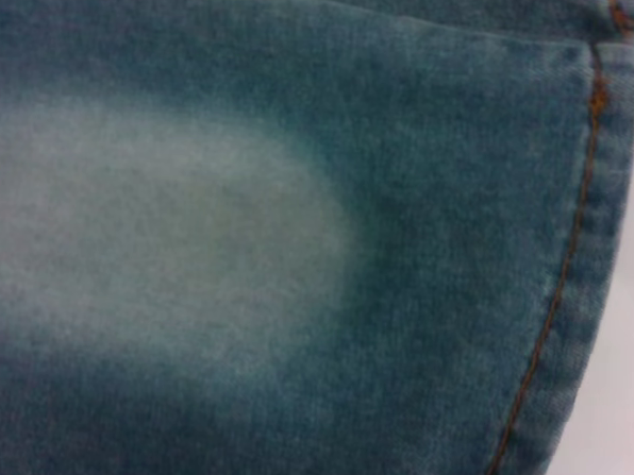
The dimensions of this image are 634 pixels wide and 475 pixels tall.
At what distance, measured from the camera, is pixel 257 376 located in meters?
0.20

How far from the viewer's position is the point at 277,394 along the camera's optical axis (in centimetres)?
20.2

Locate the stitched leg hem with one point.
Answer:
[582,247]

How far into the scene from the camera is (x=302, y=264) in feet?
0.70

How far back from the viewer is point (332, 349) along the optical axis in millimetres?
205

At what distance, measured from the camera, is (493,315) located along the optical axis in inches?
7.80

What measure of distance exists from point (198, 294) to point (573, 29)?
0.15 m

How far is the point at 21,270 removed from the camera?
228mm

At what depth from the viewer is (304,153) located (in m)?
0.22

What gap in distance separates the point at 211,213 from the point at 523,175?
104 mm

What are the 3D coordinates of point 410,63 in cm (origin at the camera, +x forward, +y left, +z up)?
(21.2, -3.1, 5.7)

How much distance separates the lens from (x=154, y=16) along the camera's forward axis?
8.93 inches

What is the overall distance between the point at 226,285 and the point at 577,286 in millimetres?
111

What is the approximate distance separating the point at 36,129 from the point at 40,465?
118 mm

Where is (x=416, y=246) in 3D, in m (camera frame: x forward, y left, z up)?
(0.208, -0.032, -0.003)
